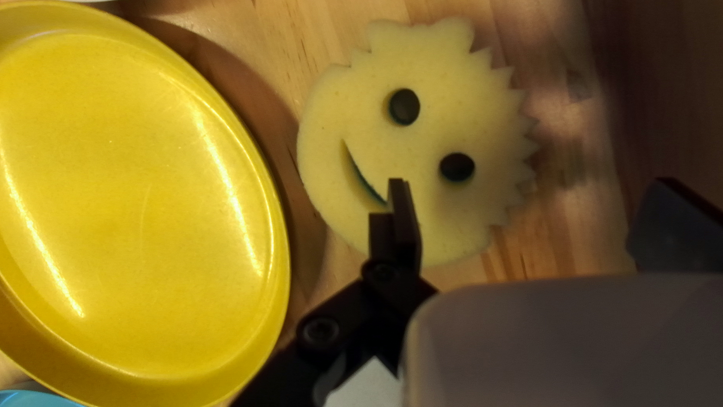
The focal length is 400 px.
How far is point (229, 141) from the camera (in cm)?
21.6
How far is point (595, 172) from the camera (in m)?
0.19
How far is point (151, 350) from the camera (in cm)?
27.4
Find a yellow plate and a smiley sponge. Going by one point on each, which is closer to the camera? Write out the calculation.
Yellow plate: at (144, 246), depth ≈ 24.9 cm
Smiley sponge: at (412, 118), depth ≈ 17.0 cm
Compare the depths: 17.0 < 24.9
Closer: smiley sponge
